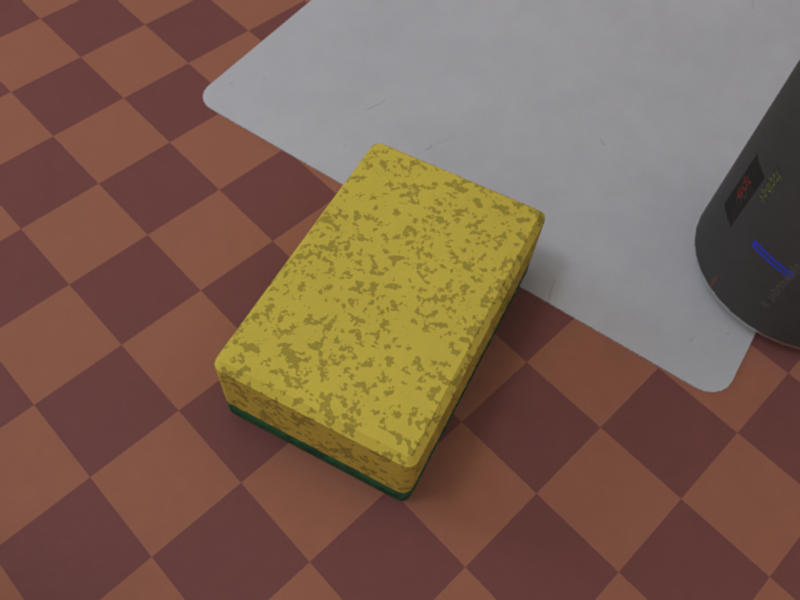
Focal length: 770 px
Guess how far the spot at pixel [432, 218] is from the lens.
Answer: Estimated at 22.0 cm.
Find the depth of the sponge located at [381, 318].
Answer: 20.2 cm.
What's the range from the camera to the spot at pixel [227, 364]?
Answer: 19.2 cm from the camera.
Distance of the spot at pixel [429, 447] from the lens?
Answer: Approximately 19.5 cm.
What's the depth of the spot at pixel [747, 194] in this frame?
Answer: 21.7 cm from the camera.
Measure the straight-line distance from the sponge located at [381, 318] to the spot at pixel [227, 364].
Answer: approx 4.1 cm
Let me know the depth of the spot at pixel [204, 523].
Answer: 20.1 cm, roughly.
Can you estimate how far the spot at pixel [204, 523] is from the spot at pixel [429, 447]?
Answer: Somewhere around 6.3 cm.
